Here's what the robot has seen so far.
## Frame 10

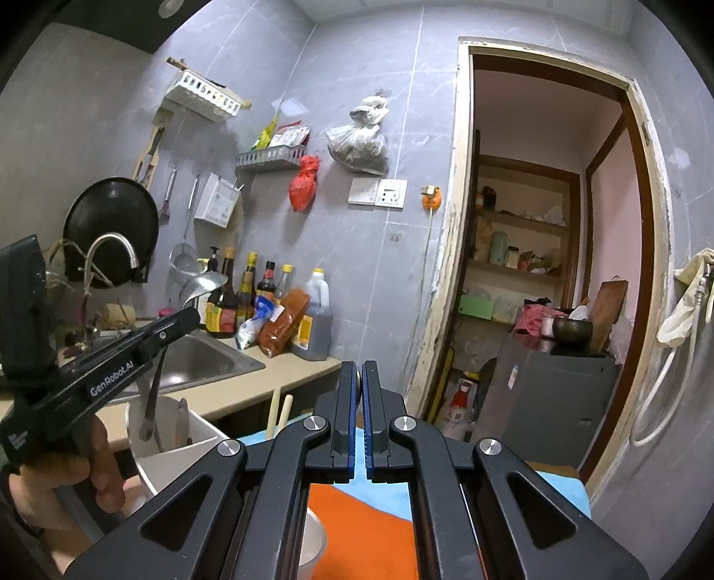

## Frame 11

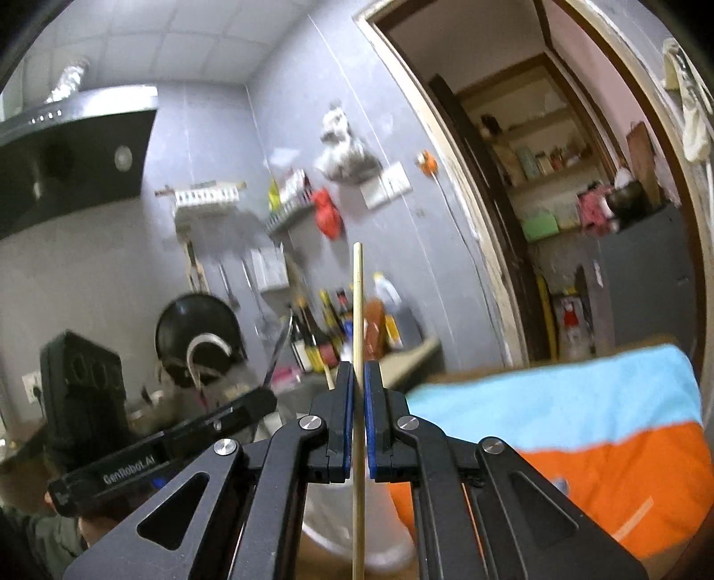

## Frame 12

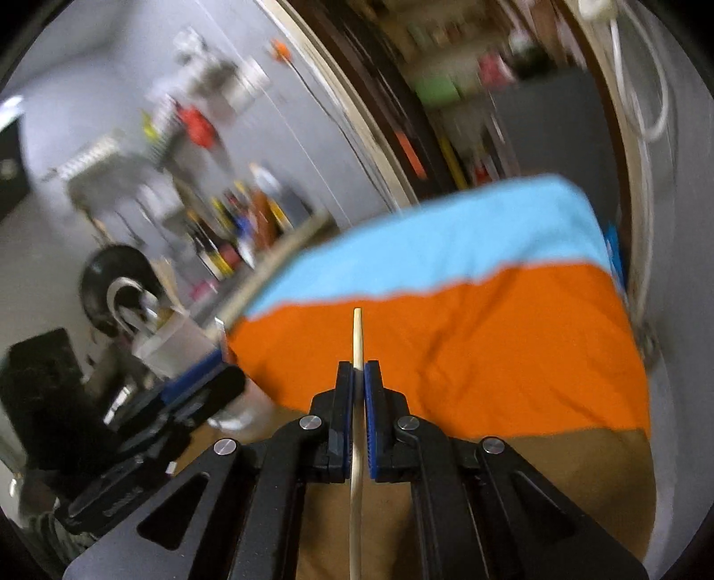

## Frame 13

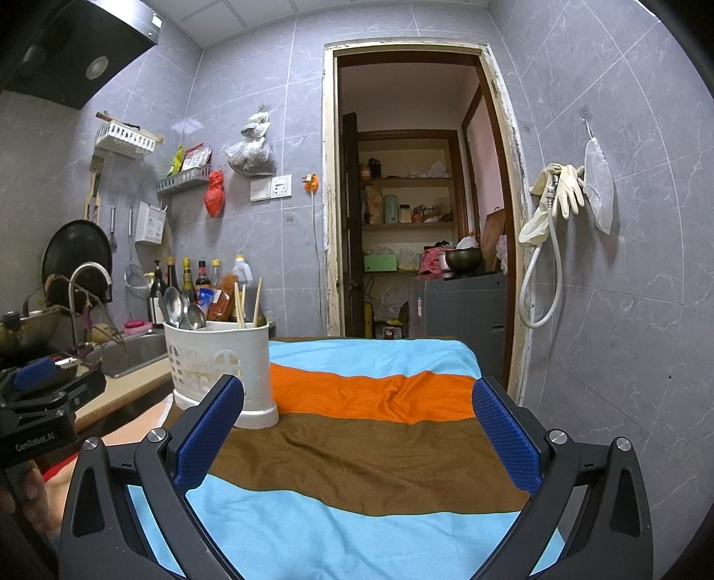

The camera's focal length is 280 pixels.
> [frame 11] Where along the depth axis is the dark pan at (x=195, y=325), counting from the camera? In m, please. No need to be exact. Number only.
0.77
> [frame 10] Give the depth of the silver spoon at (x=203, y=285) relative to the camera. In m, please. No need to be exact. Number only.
0.19
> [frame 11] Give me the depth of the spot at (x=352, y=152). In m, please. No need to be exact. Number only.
0.76
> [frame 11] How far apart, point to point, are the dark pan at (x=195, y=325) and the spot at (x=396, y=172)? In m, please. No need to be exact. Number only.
0.79
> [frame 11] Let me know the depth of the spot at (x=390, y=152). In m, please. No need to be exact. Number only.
0.77
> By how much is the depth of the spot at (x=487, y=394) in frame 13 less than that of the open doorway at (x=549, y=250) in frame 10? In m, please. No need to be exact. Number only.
1.55
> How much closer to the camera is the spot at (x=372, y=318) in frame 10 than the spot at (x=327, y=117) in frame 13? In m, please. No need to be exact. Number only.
0.14
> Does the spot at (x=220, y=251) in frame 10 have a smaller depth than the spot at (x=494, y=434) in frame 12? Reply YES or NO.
NO
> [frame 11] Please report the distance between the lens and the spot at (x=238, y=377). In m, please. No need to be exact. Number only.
0.89
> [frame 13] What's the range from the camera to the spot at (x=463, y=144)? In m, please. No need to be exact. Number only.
1.87
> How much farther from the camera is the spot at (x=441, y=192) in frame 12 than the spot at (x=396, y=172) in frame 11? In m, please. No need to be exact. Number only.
0.60
